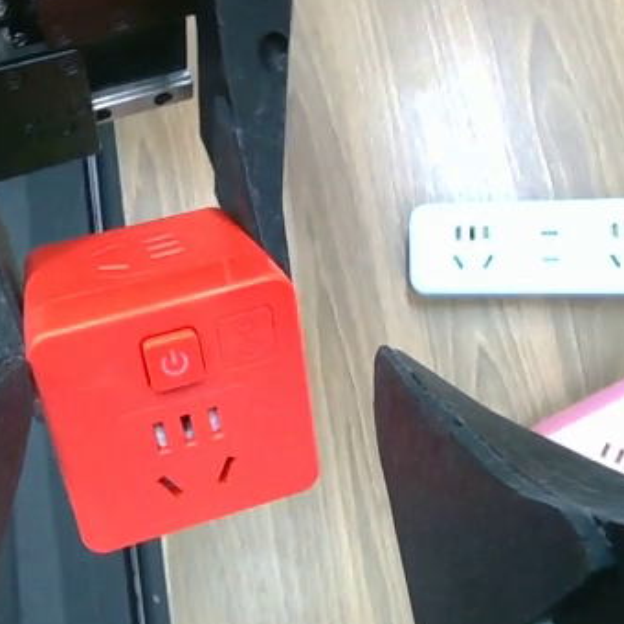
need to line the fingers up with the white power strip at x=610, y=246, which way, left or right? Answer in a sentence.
With respect to the fingers, the white power strip at x=610, y=246 is located on the right.
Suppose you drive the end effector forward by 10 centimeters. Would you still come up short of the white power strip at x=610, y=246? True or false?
true
